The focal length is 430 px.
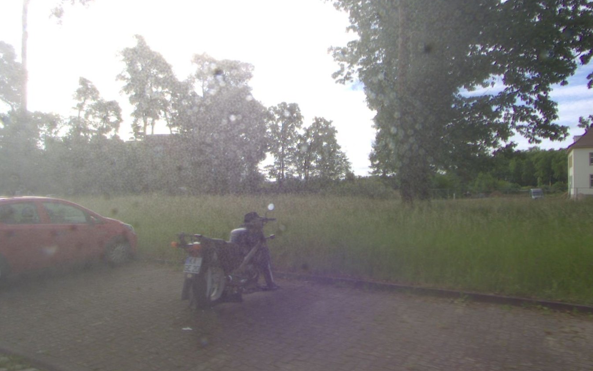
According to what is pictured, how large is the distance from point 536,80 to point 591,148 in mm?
68534

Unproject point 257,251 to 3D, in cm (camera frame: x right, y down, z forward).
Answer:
(-59, 93, 634)

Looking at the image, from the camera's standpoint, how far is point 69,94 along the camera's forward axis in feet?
240

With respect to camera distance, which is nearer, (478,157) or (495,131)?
(478,157)

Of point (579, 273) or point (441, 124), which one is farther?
point (441, 124)

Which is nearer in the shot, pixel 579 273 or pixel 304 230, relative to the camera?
pixel 579 273

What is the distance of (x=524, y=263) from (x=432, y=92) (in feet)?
50.1

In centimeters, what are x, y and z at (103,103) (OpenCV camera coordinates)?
(-3420, -1386, 7481)

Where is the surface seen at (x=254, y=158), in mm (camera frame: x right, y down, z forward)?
(-5464, -3372, 55347)

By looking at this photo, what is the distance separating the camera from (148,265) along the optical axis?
8.94 meters

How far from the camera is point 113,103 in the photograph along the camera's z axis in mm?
76348

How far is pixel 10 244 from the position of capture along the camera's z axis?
6.82 metres

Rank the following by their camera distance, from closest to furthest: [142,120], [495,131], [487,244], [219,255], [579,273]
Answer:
1. [219,255]
2. [579,273]
3. [487,244]
4. [495,131]
5. [142,120]

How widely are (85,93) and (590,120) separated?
74904 mm

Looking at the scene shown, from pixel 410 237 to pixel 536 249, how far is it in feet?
6.14

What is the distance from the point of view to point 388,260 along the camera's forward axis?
7.23 metres

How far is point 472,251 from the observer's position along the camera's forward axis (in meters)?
7.22

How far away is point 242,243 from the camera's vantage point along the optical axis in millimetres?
6133

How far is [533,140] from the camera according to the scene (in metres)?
27.4

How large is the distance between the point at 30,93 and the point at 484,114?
29186 mm

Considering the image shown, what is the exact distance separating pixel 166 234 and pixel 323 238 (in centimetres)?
394

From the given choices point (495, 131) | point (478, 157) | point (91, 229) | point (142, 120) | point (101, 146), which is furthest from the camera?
point (101, 146)

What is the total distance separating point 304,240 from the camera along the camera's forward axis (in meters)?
8.30
